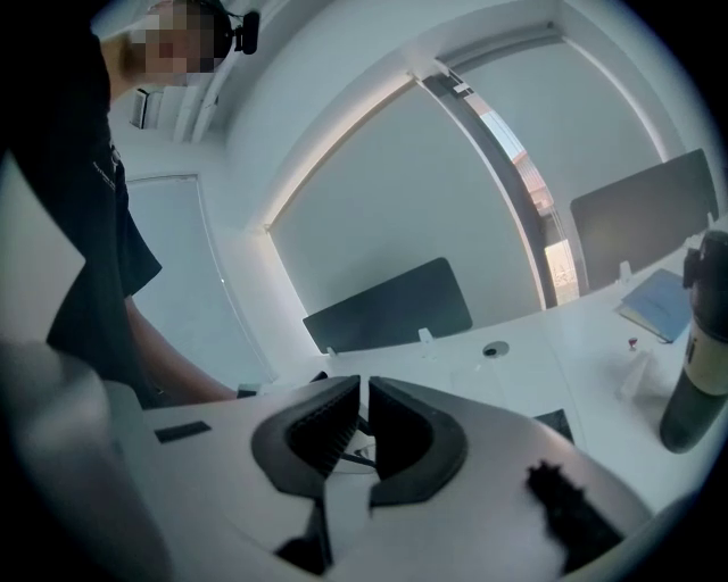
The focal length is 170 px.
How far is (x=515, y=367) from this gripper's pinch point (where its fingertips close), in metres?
0.371

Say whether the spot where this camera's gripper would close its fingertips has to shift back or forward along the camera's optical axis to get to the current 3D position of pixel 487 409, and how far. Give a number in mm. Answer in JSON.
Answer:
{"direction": "back", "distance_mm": 50}

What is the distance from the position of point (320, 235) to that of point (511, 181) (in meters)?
0.901

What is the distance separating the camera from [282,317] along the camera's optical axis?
1.093m

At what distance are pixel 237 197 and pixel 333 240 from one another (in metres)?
0.985

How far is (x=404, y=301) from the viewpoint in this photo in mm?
558

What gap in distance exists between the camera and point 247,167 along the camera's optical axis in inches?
35.53

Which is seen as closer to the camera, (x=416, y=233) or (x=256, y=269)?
(x=416, y=233)

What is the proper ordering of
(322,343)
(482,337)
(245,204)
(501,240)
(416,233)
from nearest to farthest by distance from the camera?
1. (482,337)
2. (501,240)
3. (416,233)
4. (322,343)
5. (245,204)

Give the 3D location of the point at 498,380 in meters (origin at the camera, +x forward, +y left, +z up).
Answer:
(0.271, -0.265, -0.183)

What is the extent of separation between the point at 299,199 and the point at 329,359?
3.045ft

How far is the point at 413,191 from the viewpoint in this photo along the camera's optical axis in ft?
1.937

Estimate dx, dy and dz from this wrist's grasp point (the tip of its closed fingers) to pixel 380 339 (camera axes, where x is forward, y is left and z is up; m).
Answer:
(0.564, -0.062, -0.147)

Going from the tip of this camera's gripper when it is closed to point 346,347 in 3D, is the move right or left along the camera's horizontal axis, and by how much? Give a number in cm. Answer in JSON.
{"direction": "left", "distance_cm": 9.2}

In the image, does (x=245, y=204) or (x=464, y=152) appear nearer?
(x=464, y=152)

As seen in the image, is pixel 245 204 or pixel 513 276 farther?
pixel 245 204

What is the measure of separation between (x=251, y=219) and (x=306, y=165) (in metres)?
0.546

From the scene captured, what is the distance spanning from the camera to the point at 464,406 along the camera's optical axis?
6.3cm

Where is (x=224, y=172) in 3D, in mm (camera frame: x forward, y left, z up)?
(1009, 1177, 973)

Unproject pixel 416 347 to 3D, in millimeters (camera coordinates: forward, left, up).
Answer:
(567, -174, -201)

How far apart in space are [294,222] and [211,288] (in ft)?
2.173

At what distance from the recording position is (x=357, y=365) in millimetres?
654

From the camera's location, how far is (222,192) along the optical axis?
3.212 feet

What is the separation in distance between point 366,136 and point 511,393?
97.2 cm

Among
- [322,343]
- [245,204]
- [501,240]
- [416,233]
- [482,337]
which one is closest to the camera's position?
[482,337]

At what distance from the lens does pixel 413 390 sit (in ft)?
0.270

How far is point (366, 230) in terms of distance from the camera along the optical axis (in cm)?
74.5
